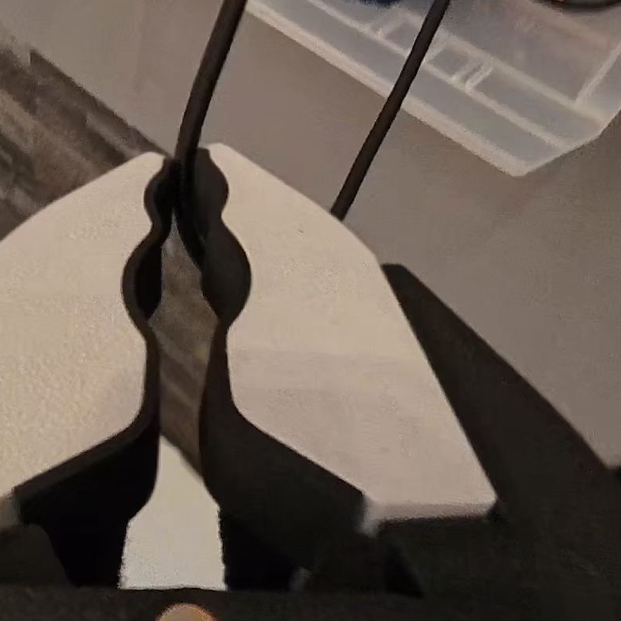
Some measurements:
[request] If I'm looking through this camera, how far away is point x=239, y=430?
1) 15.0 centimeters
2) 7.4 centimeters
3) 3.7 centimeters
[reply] 2) 7.4 centimeters
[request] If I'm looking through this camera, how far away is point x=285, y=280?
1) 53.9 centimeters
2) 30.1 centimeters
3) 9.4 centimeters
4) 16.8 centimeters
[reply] 3) 9.4 centimeters
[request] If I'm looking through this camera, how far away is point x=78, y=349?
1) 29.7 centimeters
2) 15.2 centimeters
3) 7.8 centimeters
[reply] 3) 7.8 centimeters
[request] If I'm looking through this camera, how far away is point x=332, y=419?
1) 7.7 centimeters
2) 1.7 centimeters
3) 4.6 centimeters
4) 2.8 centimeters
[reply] 1) 7.7 centimeters
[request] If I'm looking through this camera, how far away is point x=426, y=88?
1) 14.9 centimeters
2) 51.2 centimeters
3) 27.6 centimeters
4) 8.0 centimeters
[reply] 3) 27.6 centimeters
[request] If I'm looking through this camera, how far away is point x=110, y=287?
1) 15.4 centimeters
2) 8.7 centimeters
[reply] 2) 8.7 centimeters
